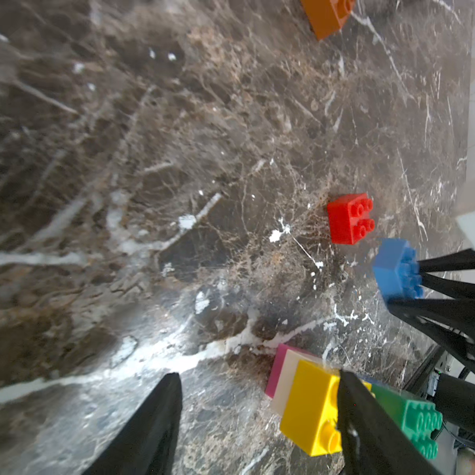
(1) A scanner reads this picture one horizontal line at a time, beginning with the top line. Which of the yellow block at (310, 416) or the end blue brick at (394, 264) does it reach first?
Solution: the end blue brick
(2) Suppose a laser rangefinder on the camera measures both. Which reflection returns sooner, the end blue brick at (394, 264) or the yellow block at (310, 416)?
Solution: the yellow block
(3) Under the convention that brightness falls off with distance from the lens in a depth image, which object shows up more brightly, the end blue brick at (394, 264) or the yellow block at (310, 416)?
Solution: the yellow block
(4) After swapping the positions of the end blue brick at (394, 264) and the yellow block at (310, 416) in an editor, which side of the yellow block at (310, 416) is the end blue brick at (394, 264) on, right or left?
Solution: left
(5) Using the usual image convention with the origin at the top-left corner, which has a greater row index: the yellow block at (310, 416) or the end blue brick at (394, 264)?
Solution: the yellow block
